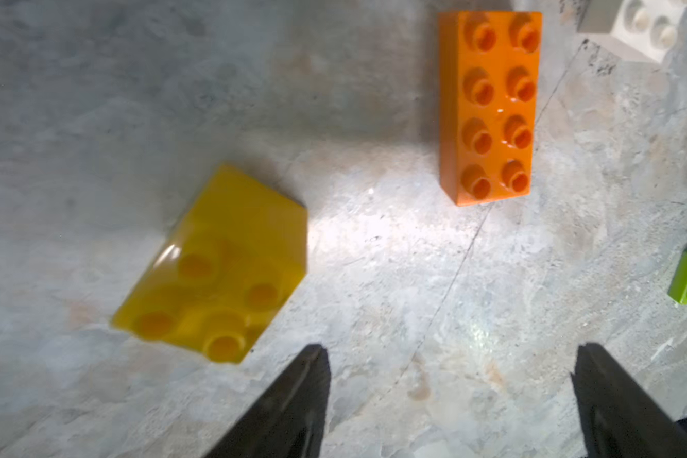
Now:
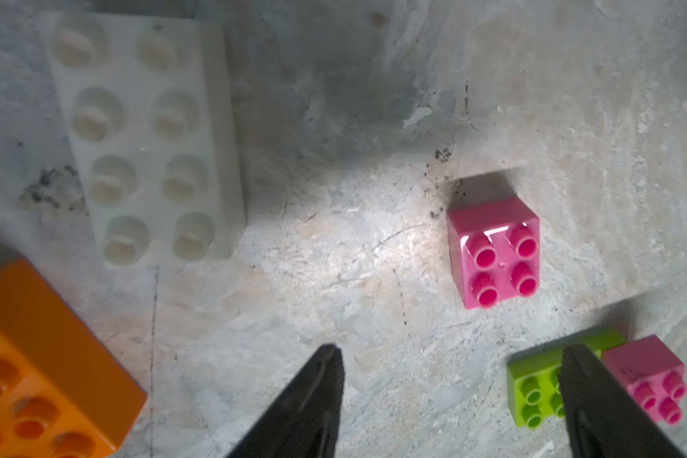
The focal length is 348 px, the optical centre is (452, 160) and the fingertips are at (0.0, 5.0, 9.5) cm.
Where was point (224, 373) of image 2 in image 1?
[552, 178]
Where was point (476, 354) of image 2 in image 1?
[673, 234]
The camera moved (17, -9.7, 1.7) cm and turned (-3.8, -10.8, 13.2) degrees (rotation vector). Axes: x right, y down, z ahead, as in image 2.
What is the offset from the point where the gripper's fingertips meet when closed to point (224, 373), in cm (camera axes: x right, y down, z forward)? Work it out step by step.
Match in image 1: (552, 178)
Lens distortion: small
Without the rotation = (552, 178) rotated by (3.8, 10.8, -13.2) degrees = (626, 122)
Disparity in x = 626 − 224 = 402 px
Pixels from centre = 626 − 452 = 174 px
Depth = (focal length × move right − pixels from centre × move ahead) / disparity = (348 × 17 − 174 × 1.7) / 402 = (5916 − 295.8) / 402 = 5620.2 / 402 = 14.0 cm
Right of the camera ≈ -9.2 cm
Down from the camera ≈ 8.0 cm
From the fingertips = (right, down, depth) − fingertips = (-9.2, 8.0, 14.0) − (0.0, 5.0, 9.5) = (-9.2, 3.0, 4.5) cm
Between the fingers? no
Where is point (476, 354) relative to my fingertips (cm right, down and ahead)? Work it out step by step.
Match in image 1: (673, 234)
Lens distortion: small
Without the rotation = (673, 234) rotated by (3.8, 10.8, -13.2) degrees = (787, 152)
Disparity in x = 787 − 476 = 311 px
Pixels from centre = 787 − 452 = 335 px
Depth = (focal length × move right − pixels from centre × move ahead) / disparity = (348 × 17 − 335 × 1.7) / 311 = (5916 − 569.5) / 311 = 5346.5 / 311 = 17.2 cm
Right of the camera ≈ 1.2 cm
Down from the camera ≈ 9.0 cm
From the fingertips = (right, down, depth) − fingertips = (1.2, 9.0, 17.2) − (0.0, 5.0, 9.5) = (1.2, 4.0, 7.7) cm
Between the fingers? no
